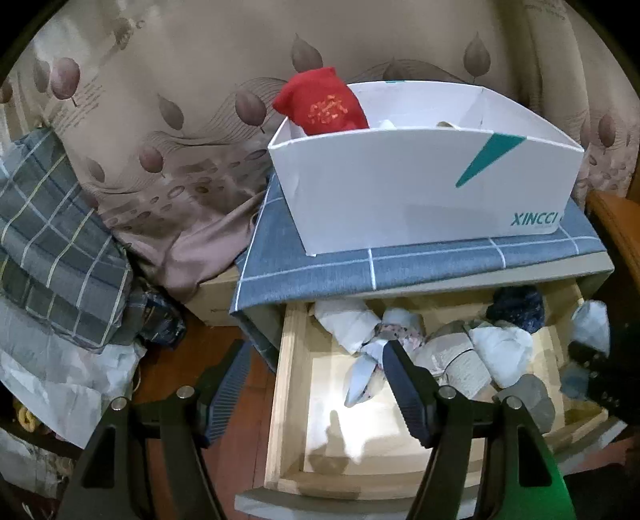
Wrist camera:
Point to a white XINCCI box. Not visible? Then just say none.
<400, 199>

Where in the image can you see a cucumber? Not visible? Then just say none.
none

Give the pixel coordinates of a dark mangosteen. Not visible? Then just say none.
none

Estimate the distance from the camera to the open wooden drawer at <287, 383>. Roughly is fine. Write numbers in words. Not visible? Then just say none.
twenty-three centimetres

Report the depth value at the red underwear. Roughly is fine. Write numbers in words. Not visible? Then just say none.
seventeen centimetres

